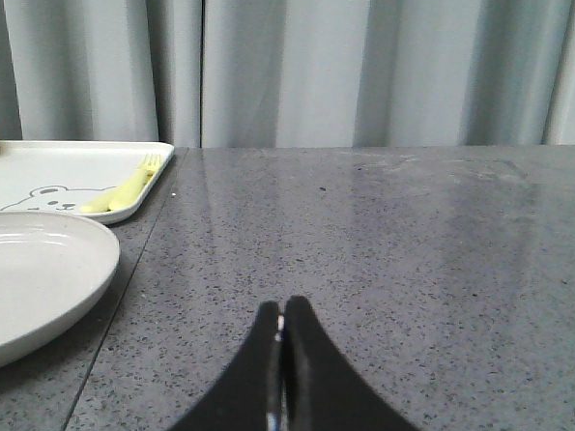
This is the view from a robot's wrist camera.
**Is it the case that the tray lies farther from the camera than pixel (194, 91)?**
no

**Locate a plate with one point.**
(22, 274)

**Taking depth into account, what's the distance between pixel (405, 187) and pixel (31, 413)? Measure in m. Just the number.**
0.425

